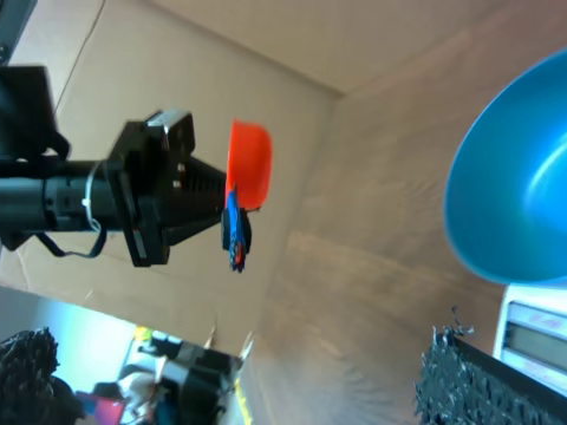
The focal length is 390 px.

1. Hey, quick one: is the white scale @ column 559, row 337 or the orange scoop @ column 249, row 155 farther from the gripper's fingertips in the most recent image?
white scale
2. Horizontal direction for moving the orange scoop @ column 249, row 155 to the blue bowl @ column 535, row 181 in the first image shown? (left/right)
right
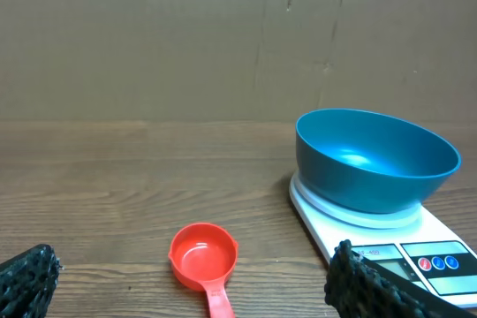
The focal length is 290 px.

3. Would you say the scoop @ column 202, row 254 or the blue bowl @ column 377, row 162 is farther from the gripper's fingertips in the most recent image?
blue bowl
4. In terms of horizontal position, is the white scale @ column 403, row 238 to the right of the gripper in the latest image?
Yes.
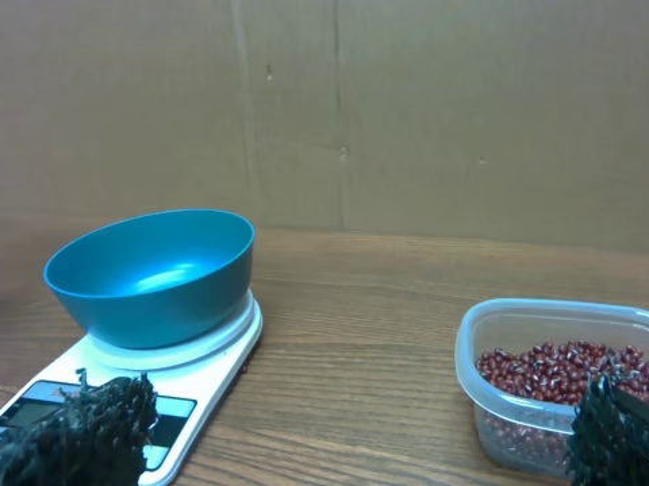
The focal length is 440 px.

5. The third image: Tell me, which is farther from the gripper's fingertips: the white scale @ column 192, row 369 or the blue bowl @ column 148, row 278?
blue bowl
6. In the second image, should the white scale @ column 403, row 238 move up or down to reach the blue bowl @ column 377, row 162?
up
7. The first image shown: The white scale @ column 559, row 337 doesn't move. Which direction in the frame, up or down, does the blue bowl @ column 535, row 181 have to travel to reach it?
down
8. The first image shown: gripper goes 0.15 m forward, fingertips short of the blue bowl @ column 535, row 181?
Yes.
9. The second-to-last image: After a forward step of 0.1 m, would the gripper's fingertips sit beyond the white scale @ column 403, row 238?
No.
